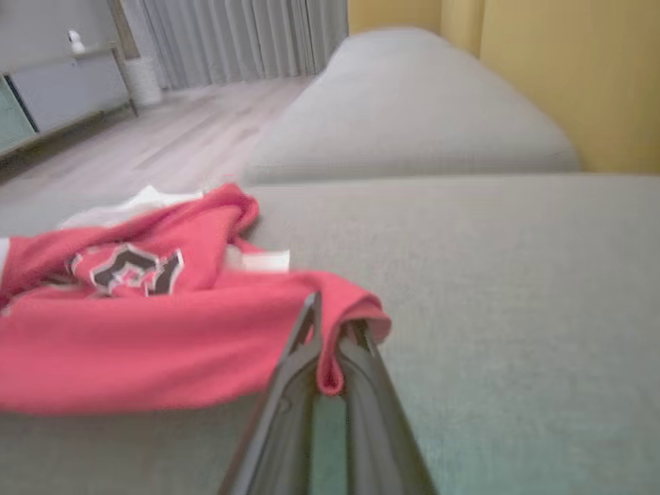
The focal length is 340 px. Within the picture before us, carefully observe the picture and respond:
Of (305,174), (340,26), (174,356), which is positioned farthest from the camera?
(340,26)

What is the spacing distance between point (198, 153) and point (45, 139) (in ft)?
5.39

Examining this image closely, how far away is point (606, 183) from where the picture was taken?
1.081ft

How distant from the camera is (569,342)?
0.17m

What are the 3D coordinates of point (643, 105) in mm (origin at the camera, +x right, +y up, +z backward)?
(407, 185, -440)

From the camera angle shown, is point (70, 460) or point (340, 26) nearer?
point (70, 460)

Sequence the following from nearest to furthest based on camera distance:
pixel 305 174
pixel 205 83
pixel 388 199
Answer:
pixel 388 199
pixel 305 174
pixel 205 83

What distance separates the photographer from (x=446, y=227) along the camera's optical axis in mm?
271

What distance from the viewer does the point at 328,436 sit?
0.14 meters

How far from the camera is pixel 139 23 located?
10.737 ft

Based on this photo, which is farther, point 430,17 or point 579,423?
point 430,17

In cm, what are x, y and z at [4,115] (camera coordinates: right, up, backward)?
(-172.4, 70.2, -176.0)

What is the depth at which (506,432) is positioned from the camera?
13.9cm

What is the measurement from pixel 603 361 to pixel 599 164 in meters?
0.49

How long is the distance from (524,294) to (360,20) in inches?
108.75

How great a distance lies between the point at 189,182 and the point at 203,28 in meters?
2.69

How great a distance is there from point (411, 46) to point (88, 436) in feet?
5.15

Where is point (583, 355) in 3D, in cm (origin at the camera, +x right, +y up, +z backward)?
(12.8, -5.4, -16.5)

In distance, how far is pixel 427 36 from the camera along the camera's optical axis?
169.3cm

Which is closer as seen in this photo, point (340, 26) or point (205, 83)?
point (340, 26)

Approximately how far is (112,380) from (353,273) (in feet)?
0.48

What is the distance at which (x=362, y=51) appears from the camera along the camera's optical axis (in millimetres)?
1388

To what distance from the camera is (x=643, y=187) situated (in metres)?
0.32
